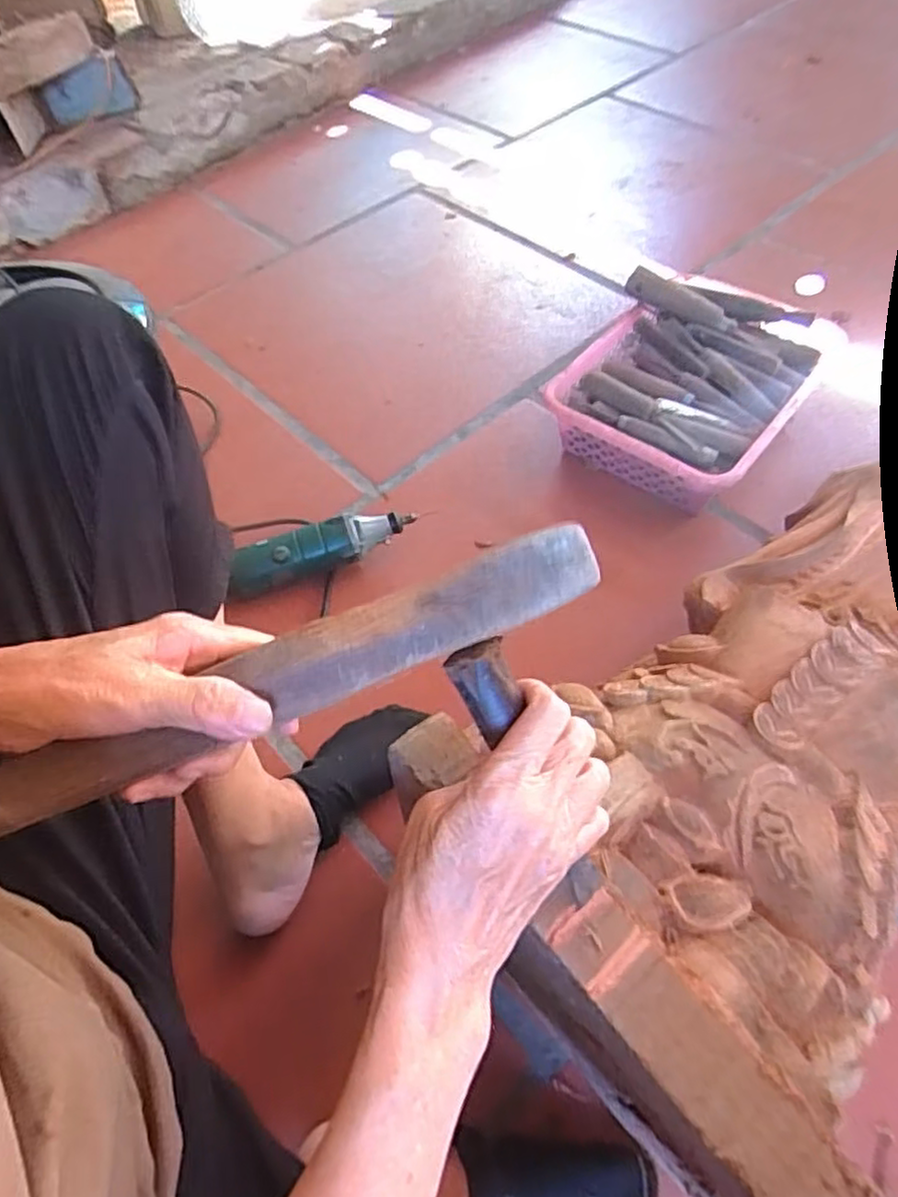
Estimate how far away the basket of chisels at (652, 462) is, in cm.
81.8
